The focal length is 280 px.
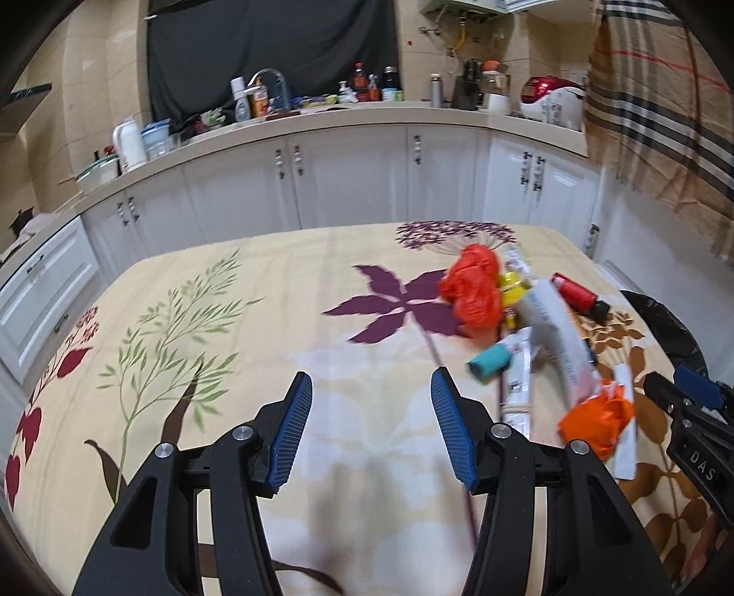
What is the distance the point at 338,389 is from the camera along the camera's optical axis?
0.607 ft

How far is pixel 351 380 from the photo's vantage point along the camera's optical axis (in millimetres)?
189

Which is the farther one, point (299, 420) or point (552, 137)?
point (552, 137)

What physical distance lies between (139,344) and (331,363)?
218 mm

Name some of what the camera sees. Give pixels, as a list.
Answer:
- cluttered counter (298, 110)

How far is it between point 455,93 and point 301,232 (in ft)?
4.476

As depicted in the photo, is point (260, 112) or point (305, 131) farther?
point (260, 112)

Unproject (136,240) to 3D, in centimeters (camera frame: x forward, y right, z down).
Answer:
(91.8, -106.7, -30.8)

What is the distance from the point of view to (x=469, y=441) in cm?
7.4

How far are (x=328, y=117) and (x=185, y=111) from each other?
41.06 inches

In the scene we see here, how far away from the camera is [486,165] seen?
985 millimetres

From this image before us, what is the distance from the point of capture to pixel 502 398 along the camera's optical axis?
168 mm

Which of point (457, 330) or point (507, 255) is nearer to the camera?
point (457, 330)

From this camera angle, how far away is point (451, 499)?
0.122 meters

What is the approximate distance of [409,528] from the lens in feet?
0.367

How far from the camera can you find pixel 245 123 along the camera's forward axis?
1138 mm

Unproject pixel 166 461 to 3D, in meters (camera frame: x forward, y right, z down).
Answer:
(0.055, -0.058, 0.044)

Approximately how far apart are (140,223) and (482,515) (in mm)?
1402
